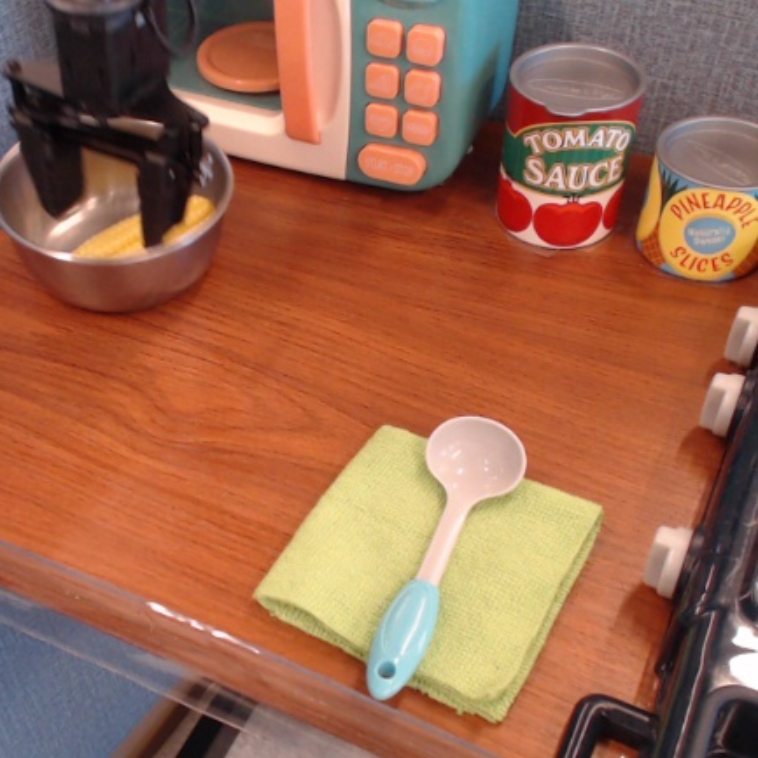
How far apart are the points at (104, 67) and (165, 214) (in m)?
0.068
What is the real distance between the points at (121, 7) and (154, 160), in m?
0.063
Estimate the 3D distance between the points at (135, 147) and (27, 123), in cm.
5.2
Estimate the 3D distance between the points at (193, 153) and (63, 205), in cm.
8.8
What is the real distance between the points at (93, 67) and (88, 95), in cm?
1.4
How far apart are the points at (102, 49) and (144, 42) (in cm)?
2.6
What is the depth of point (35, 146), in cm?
48.3
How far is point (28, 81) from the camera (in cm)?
46.9
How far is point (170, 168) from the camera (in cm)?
46.2
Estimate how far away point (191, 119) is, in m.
0.453
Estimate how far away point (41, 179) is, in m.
0.496
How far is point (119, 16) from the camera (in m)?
0.427
